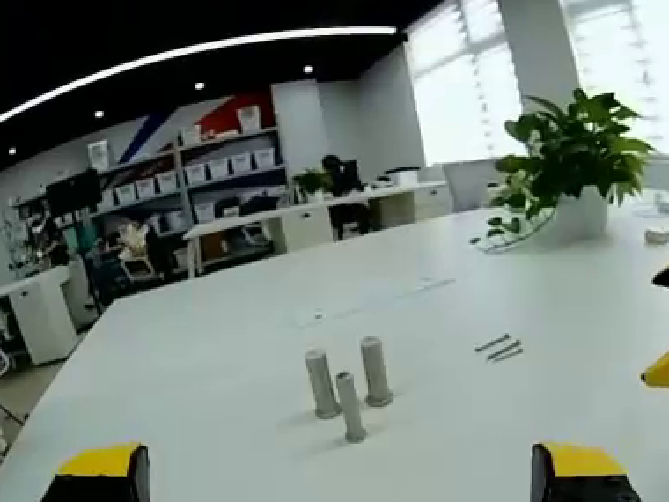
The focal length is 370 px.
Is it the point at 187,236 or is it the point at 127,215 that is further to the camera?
the point at 127,215

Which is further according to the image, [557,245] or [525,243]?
[525,243]

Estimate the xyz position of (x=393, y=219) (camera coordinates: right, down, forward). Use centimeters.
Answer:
(63.4, -34.5, 397.4)

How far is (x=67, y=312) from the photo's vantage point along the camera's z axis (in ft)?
9.325

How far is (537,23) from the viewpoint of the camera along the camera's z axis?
7.502ft

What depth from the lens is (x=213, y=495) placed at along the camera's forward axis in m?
0.232

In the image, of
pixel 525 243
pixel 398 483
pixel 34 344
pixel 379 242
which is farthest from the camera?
pixel 34 344

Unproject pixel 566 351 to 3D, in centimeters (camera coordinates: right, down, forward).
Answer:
(25.4, 10.3, 33.9)

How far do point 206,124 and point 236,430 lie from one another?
5.704 meters

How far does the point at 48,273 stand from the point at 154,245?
4.928 ft

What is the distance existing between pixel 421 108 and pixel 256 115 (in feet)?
7.943

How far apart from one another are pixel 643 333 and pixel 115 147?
6.067m

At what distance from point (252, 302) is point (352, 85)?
238.14 inches

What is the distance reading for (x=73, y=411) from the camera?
375 mm

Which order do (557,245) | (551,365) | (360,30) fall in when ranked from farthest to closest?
(360,30)
(557,245)
(551,365)

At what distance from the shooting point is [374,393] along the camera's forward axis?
0.326 metres

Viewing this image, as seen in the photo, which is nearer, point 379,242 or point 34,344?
point 379,242

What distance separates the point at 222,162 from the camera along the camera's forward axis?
16.782ft

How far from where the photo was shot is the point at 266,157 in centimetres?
536.9

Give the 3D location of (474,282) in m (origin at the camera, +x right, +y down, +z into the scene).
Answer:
(0.241, 0.051, 0.609)

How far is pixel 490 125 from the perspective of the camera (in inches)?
133.04

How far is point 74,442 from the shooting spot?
1.002ft

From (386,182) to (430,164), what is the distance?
0.848m
